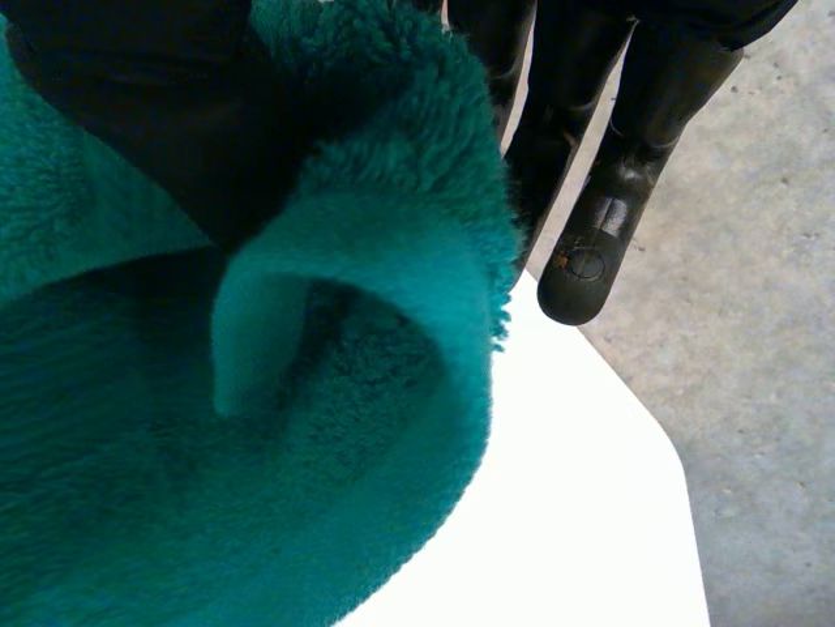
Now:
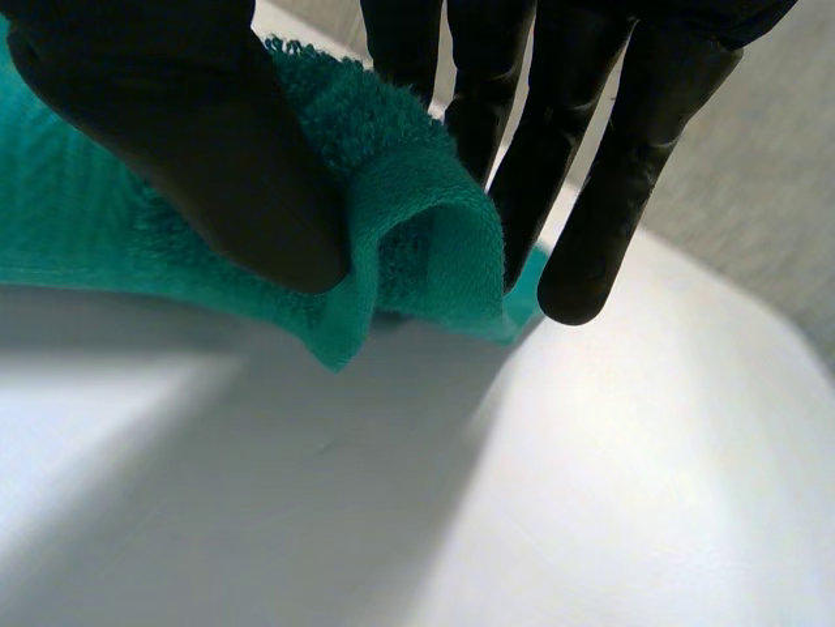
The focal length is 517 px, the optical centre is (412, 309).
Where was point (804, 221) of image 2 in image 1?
[718, 357]
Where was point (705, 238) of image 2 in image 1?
[623, 344]
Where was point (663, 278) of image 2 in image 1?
[566, 387]
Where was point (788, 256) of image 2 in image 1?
[694, 386]
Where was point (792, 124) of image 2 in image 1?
[734, 262]
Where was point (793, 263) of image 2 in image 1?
[697, 393]
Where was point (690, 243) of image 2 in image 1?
[609, 344]
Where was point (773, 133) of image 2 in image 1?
[714, 265]
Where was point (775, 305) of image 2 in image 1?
[669, 427]
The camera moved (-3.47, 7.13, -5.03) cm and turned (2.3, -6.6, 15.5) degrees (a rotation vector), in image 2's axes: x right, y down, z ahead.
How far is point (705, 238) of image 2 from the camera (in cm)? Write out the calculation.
Same point in image 1: (623, 344)
Lens distortion: small
Corrected for the turn = (623, 344) rotated by (-2.3, 6.6, -15.5) degrees = (701, 298)
Parallax in y = 298 - 238 = 60 px
Pixels from centre = 298 - 309 = -11 px
Depth = (focal length · move down - pixels from centre · move ahead) / parallax = (517 · 7.13 - (-11) · (-5.03)) / 60 = (3686.21 - 55.33) / 60 = 3630.88 / 60 = 60.5 cm
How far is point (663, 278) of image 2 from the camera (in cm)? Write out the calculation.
Same point in image 1: (566, 387)
Lens distortion: small
Corrected for the turn = (566, 387) rotated by (-2.3, 6.6, -15.5) degrees = (653, 357)
Parallax in y = 357 - 278 = 79 px
Pixels from centre = 357 - 309 = 48 px
Depth = (focal length · move down - pixels from centre · move ahead) / parallax = (517 · 7.13 - 48 · (-5.03)) / 79 = (3686.21 - (-241.44)) / 79 = 3927.65 / 79 = 49.7 cm
